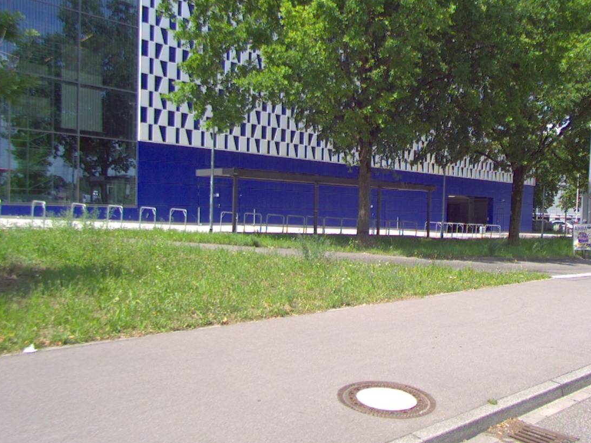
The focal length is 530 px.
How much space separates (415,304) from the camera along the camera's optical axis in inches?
304

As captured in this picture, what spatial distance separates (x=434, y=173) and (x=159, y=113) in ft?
76.3

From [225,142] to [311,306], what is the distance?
22.7 m

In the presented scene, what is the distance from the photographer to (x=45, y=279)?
7599 mm

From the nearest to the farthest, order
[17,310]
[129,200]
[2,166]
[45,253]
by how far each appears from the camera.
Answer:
[17,310]
[45,253]
[2,166]
[129,200]

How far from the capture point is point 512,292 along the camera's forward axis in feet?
30.3

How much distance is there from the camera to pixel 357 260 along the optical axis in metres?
11.3

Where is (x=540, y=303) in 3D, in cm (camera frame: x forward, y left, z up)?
(829, -392, -127)

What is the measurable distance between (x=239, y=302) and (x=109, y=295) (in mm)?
1616

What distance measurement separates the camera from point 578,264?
15.0 meters

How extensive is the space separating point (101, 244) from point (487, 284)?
751 cm

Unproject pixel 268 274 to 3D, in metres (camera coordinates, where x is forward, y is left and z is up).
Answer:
(8.97, 0.44, -0.85)

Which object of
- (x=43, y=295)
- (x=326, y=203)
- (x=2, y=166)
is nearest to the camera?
(x=43, y=295)

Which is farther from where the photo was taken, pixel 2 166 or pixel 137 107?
pixel 137 107

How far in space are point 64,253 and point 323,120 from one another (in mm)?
11328

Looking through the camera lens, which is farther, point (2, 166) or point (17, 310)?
point (2, 166)

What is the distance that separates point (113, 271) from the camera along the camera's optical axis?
8146mm

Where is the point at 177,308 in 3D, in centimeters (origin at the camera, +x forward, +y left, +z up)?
(658, 142, -102)

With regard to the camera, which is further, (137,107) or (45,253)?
(137,107)

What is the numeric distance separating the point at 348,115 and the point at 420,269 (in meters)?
7.24

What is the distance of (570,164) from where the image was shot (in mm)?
33739

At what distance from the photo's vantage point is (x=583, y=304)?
8.49 metres

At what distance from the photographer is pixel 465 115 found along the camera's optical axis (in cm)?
2069
